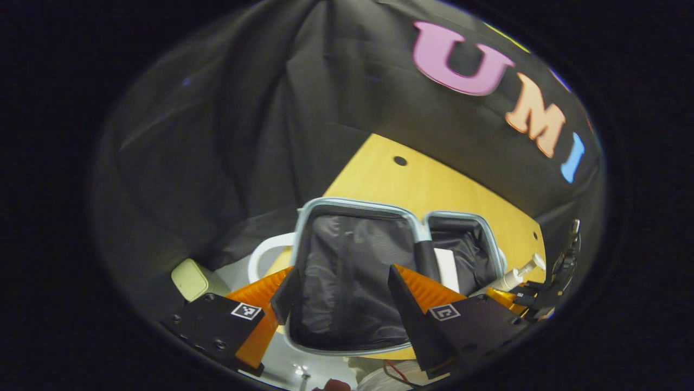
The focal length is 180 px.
far object the suitcase @ x=352, y=282 vs the point at x=481, y=220: The point at x=481, y=220.
measured depth of the point at x=424, y=94: 0.445 meters.
depth reading for the point at x=345, y=303: 0.224 meters.
the point at x=268, y=159 z-depth: 0.719 meters.
the point at x=277, y=158 vs the point at x=415, y=151 nearer: The point at x=415, y=151.
Distance (the point at x=481, y=220, the suitcase @ x=352, y=282): 0.366 meters.
